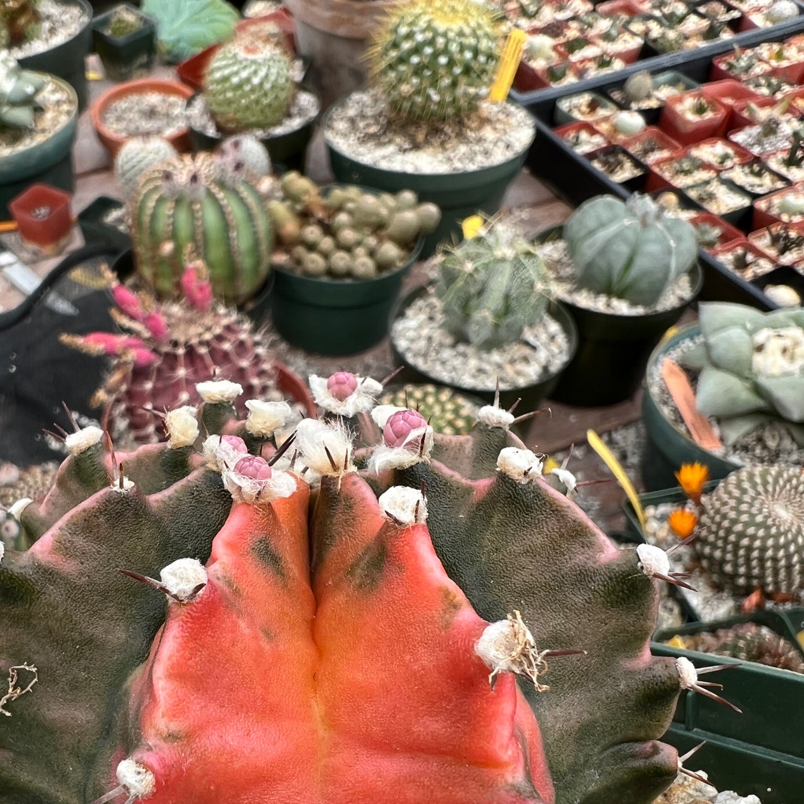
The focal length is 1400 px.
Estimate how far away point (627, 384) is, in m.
0.95
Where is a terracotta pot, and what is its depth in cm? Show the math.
Location: (138, 88)
Opposite edges: (91, 118), (188, 98)
Apparent span = √((188 − 91)² + (118 − 98)²) = 99 px
Physical span ≈ 8.0 cm
Distance from the camera = focal length × physical span / apparent span = 1400 × 8.0 / 99 = 113.1 cm
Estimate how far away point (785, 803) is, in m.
0.56
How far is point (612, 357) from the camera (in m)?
0.93
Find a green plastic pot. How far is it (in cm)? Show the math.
Location: (434, 188)
Opposite edges: (331, 166), (502, 198)
Apparent span = √((502 − 331)² + (198 − 166)²) = 174 px
Physical span ≈ 12.7 cm
Distance from the camera = focal length × physical span / apparent span = 1400 × 12.7 / 174 = 102.2 cm
